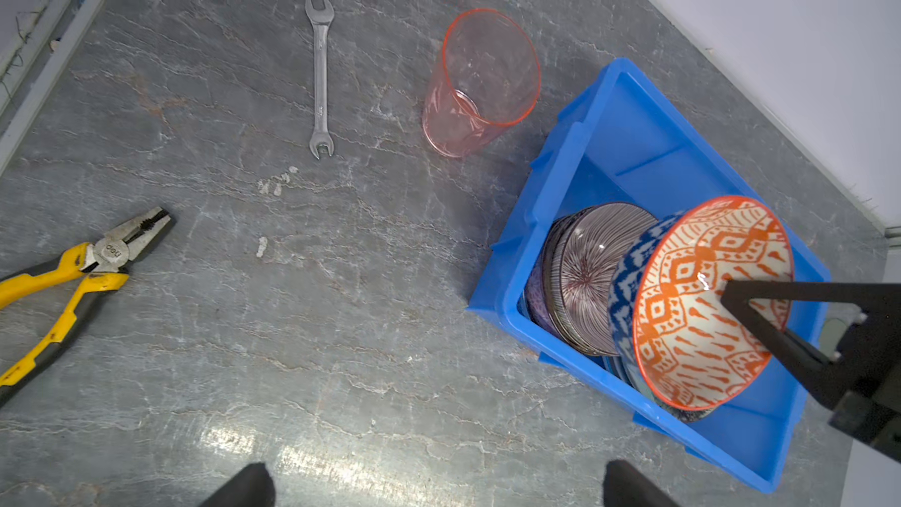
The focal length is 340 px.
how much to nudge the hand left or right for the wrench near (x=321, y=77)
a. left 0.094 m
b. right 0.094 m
a
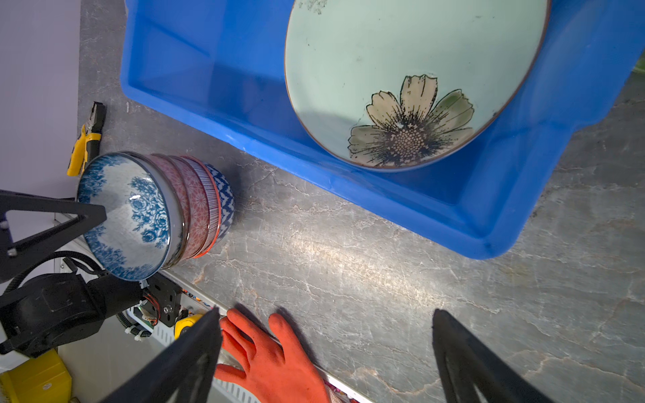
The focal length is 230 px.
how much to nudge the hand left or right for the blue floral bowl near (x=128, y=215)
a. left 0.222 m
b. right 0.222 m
a
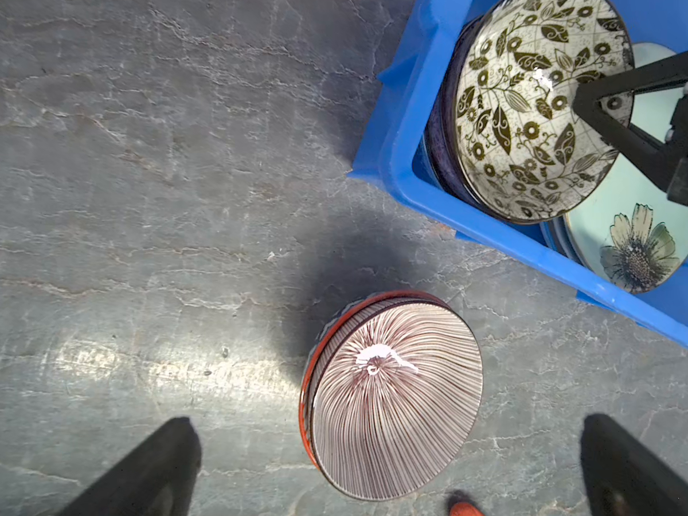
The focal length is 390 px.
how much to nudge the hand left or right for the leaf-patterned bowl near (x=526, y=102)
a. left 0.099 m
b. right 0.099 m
b
